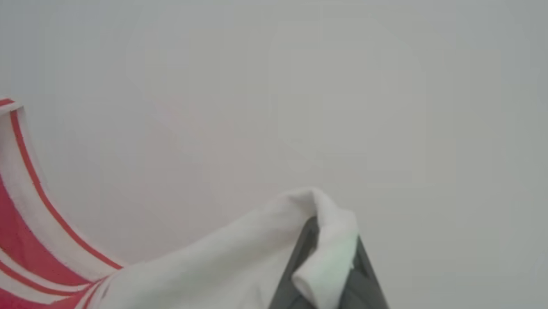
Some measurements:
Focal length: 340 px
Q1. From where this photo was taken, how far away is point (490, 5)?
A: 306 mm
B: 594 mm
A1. A

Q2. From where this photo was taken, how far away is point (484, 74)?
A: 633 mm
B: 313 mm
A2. B

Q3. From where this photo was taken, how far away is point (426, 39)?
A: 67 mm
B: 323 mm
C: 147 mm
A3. B

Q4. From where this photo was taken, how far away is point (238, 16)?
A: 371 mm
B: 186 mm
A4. A

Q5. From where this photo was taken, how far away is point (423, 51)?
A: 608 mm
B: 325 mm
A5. B

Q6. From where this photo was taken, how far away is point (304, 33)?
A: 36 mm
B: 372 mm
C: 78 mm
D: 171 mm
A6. B

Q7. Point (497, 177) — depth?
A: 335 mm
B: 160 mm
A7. A

